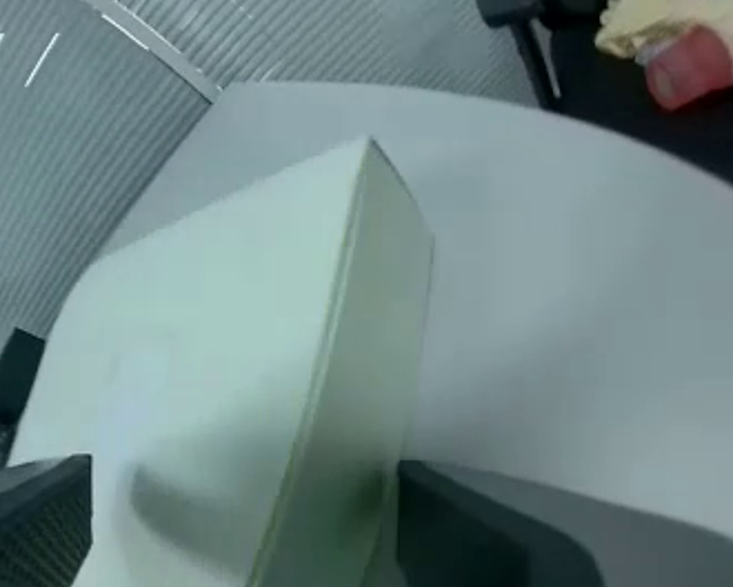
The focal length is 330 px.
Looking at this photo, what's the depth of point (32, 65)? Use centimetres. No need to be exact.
roughly 31 cm
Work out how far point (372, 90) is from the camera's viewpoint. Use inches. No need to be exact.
roughly 9 in
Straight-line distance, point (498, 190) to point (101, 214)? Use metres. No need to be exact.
roughly 0.74 m
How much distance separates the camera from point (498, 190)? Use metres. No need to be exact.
roughly 0.14 m
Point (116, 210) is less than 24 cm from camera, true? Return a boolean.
false
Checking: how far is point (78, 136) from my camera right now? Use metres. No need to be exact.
roughly 0.43 m
